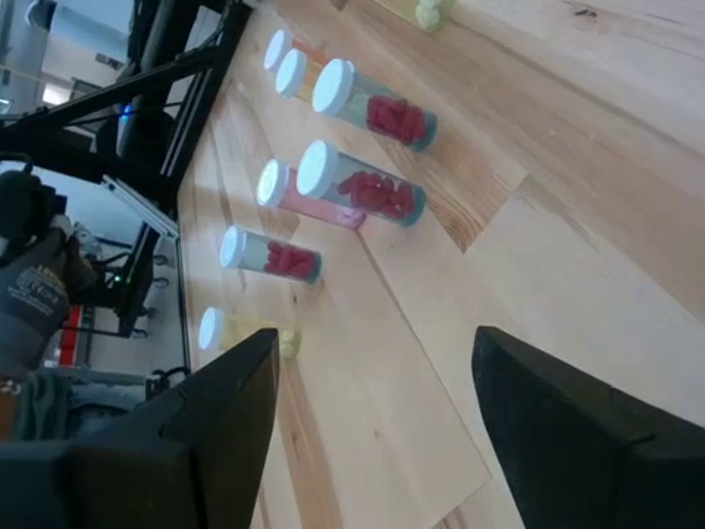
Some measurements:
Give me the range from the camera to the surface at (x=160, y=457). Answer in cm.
Around 5 cm.
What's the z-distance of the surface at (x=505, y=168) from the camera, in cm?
Around 21 cm.
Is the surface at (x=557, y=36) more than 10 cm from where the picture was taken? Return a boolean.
True
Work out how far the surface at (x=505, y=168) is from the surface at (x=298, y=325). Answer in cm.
Around 18 cm.
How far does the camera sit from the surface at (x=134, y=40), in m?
Around 1.15 m.
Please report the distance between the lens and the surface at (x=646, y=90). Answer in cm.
Around 16 cm.
